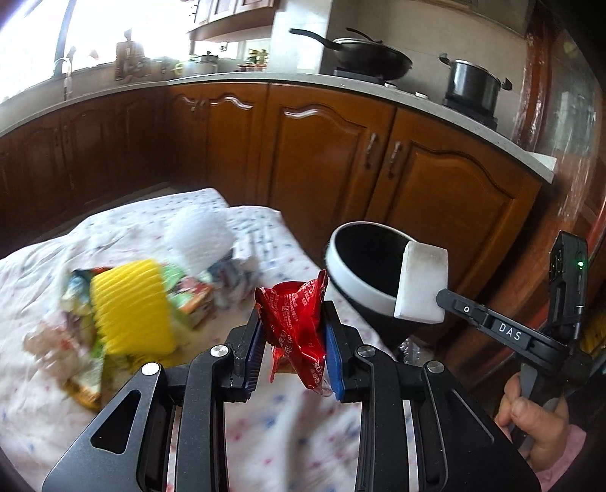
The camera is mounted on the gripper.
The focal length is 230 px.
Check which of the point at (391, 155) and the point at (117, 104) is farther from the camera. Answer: The point at (117, 104)
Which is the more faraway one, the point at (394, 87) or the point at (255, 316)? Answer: The point at (394, 87)
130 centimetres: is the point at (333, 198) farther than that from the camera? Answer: No
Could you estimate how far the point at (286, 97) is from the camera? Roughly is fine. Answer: 67 centimetres
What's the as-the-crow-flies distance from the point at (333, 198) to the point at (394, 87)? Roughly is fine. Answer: 43 centimetres
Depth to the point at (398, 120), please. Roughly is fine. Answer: 51 centimetres
